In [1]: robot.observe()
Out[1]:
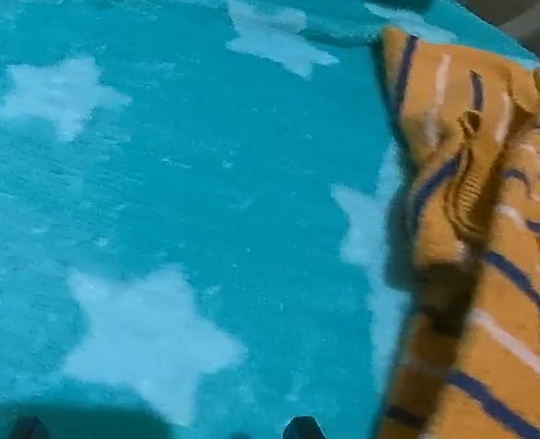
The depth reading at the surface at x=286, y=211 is 0.196 m.
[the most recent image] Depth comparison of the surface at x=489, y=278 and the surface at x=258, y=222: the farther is the surface at x=258, y=222.
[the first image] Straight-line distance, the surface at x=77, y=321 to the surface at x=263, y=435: 0.072 m.
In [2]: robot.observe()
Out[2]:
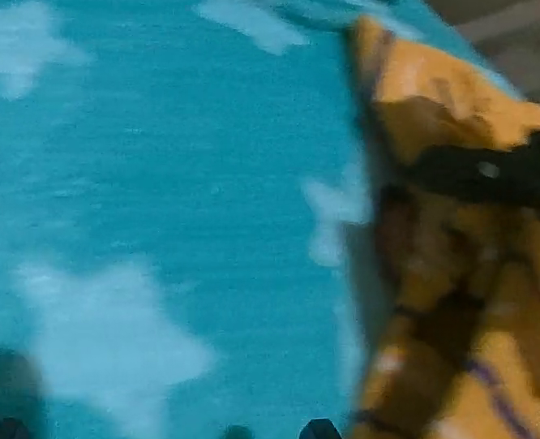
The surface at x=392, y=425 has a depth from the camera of 0.162 m.
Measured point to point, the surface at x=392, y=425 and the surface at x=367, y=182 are 0.102 m apart.
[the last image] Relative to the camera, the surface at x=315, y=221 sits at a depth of 0.190 m.
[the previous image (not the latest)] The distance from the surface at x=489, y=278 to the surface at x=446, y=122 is 0.082 m.
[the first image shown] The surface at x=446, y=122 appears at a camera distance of 0.208 m.
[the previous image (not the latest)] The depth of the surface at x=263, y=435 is 0.149 m.
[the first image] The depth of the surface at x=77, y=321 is 0.151 m.
